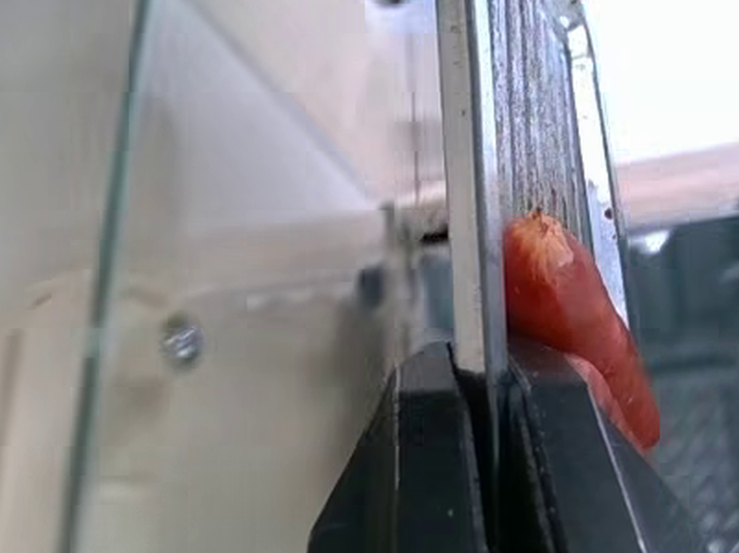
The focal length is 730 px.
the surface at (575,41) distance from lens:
20 cm
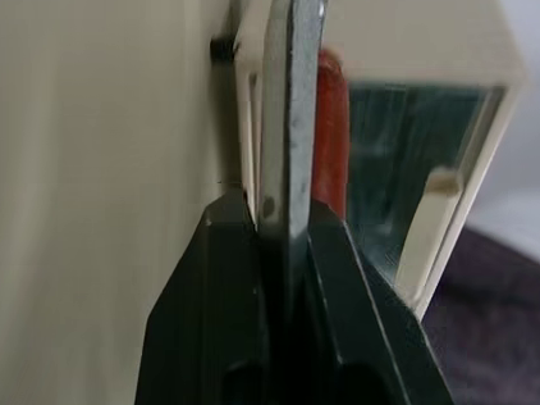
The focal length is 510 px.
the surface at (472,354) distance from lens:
92 cm
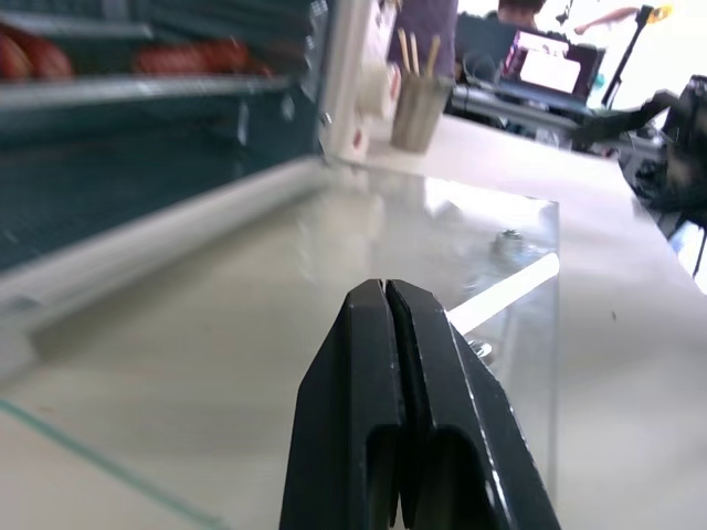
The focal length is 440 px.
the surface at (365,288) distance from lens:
9 cm
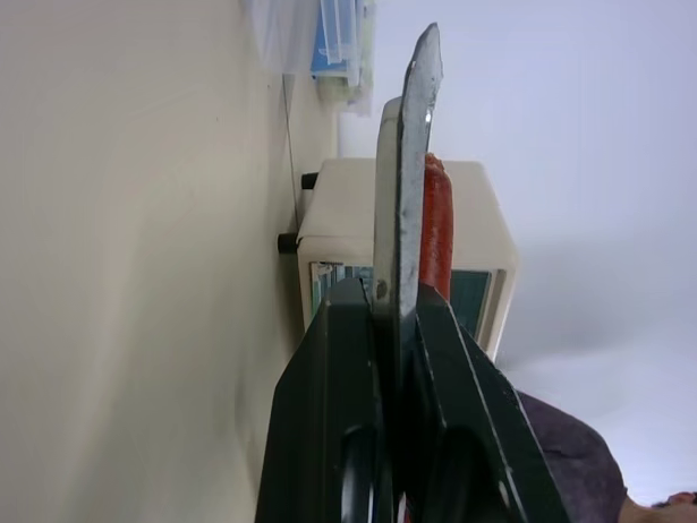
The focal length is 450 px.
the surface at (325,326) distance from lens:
7 cm
